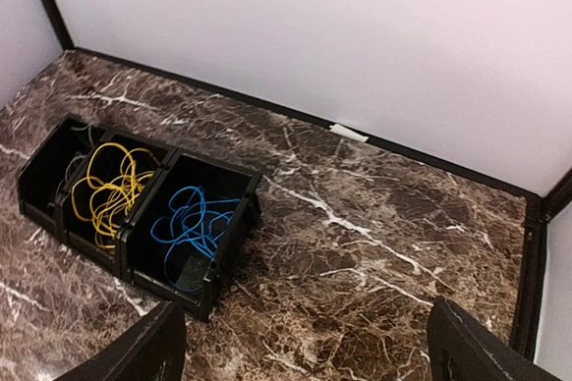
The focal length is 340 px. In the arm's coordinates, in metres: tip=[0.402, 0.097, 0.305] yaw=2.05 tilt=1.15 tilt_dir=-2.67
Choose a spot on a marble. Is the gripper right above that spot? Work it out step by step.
Marble: pixel (370, 232)
Where the gripper would land: (300, 371)
Gap right in the picture ~ 0.090 m
Gap up in the picture ~ 0.176 m
Picture right, in the arm's axes = (cos(yaw), sin(yaw)) = (cos(2.05), sin(2.05)) = (-0.461, 0.887)
Picture up, in the arm's axes = (-sin(yaw), cos(yaw)) = (-0.887, -0.461)
Move = gap right * picture right + gap up * picture up = 0.090 * (-0.461, 0.887) + 0.176 * (-0.887, -0.461) = (-0.198, -0.001) m
New position = tip + move = (0.402, 0.097) + (-0.198, -0.001) = (0.204, 0.096) m
Length of the move = sqrt((-0.198)**2 + (-0.001)**2) = 0.198 m
Lined up (within 0.02 m)? 0.198 >= 0.02, so no
